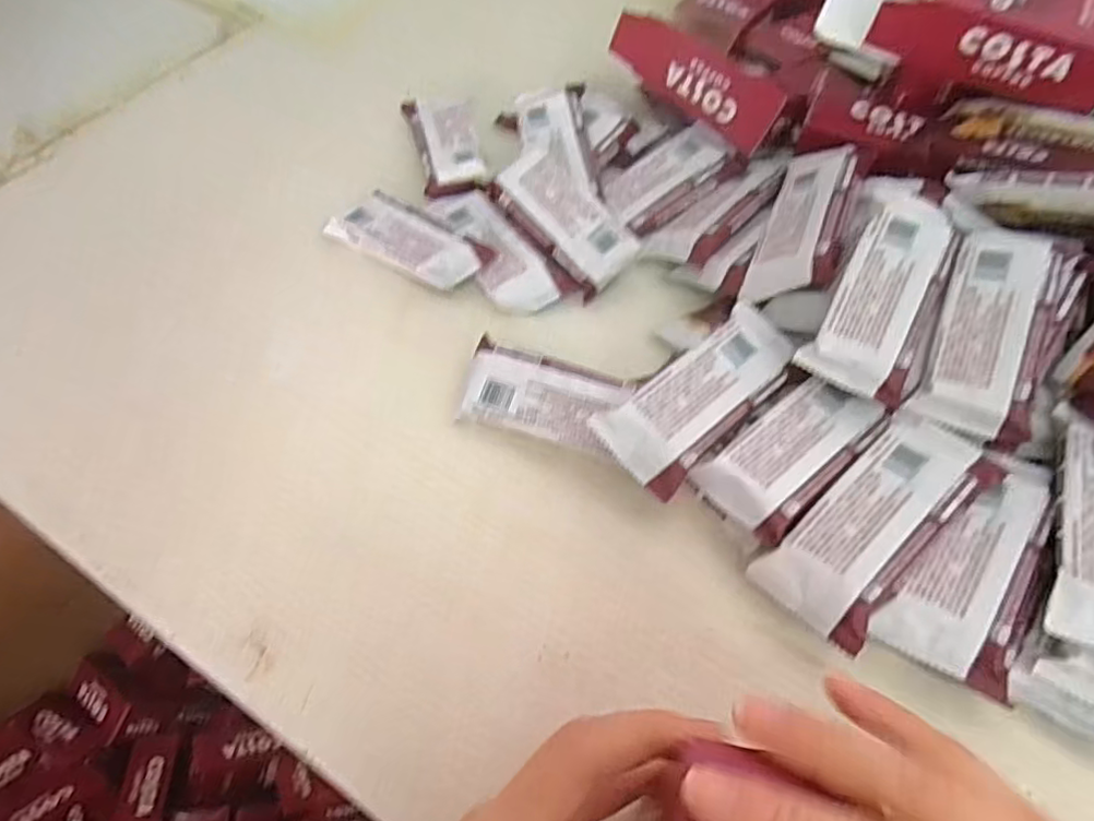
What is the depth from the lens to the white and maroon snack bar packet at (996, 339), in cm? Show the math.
Edge pixels: (1043, 235), (971, 437)
Physical size across the view ≈ 10.7 cm
Size in pixels = √((1043 - 971)² + (437 - 235)²) = 214 px
Focal length ≈ 680 px
Distance = focal length × physical size / size in pixels = 680 × 10.7 / 214 = 34.0 cm
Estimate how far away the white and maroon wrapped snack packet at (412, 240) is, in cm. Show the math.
Edge pixels: (347, 210), (475, 274)
Physical size across the view ≈ 9.0 cm
Size in pixels = √((475 - 347)² + (274 - 210)²) = 143 px
Distance = focal length × physical size / size in pixels = 680 × 9.0 / 143 = 42.8 cm
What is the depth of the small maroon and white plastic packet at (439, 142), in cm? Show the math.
Edge pixels: (425, 99), (450, 195)
Physical size across the view ≈ 7.1 cm
Size in pixels = √((450 - 425)² + (195 - 99)²) = 99 px
Distance = focal length × physical size / size in pixels = 680 × 7.1 / 99 = 48.8 cm
